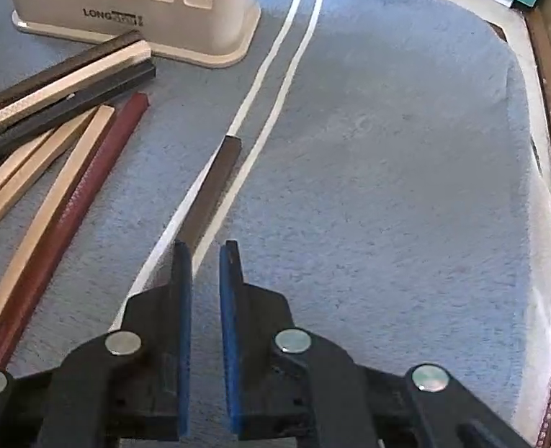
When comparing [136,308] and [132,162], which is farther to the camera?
[132,162]

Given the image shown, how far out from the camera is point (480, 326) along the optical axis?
0.150 metres

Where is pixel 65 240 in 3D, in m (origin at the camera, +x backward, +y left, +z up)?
(-0.144, 0.073, -0.008)

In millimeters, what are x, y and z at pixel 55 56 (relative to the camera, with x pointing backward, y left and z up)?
(-189, 108, 81)

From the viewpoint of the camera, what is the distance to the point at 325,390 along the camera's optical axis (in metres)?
0.072

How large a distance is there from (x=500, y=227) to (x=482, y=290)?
0.101ft

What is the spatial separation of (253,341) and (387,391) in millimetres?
28

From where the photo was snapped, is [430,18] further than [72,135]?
Yes

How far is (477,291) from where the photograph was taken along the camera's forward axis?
6.17 inches

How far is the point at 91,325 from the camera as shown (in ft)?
0.436

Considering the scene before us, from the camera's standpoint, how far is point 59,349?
0.126 metres

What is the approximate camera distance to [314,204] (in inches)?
6.57

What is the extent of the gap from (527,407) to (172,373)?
0.444 ft

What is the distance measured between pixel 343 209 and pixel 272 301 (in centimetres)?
7.6

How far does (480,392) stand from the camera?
0.445 feet

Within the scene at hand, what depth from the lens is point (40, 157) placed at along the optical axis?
0.512 ft

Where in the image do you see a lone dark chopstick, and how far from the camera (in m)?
(210, 192), 0.164 m

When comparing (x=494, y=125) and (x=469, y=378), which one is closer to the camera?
(x=469, y=378)
